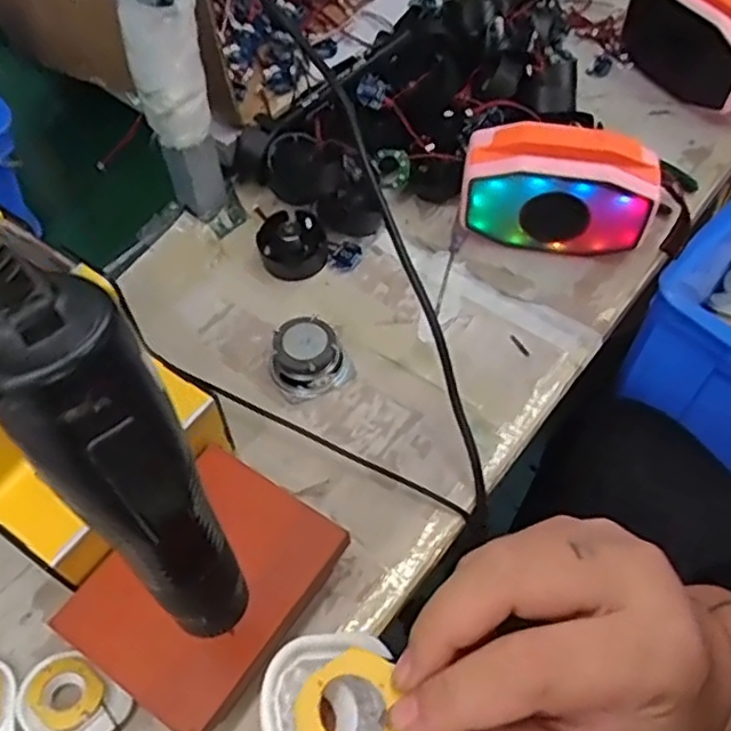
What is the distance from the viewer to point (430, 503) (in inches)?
18.06

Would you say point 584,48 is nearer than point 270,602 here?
No

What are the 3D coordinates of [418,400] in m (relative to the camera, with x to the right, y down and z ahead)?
(0.038, 0.025, 0.506)

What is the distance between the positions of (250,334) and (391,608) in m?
0.229

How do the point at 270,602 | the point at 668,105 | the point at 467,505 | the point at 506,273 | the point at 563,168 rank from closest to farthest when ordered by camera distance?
the point at 270,602
the point at 467,505
the point at 563,168
the point at 506,273
the point at 668,105

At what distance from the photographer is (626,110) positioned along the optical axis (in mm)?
674

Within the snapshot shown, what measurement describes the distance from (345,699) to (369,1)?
66.4 centimetres

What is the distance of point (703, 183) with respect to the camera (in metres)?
0.597

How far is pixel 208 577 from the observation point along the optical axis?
28.4cm

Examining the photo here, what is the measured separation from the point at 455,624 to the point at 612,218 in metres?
0.396

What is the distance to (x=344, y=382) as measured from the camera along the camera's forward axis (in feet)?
1.710

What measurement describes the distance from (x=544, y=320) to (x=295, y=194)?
0.229 metres

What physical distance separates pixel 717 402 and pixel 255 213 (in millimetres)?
422

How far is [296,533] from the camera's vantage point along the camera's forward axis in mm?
417

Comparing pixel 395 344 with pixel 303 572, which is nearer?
pixel 303 572

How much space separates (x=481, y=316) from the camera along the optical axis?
0.541 m

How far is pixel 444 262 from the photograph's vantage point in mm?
571

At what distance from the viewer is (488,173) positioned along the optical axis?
522 millimetres

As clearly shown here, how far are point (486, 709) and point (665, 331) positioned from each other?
0.454 meters

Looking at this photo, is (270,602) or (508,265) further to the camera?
(508,265)

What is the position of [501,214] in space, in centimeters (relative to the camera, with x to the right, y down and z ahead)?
(10.5, -11.7, 55.0)

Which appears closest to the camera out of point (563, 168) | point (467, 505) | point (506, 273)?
point (467, 505)

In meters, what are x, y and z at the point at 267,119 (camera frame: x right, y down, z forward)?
(-0.079, -0.200, 0.592)
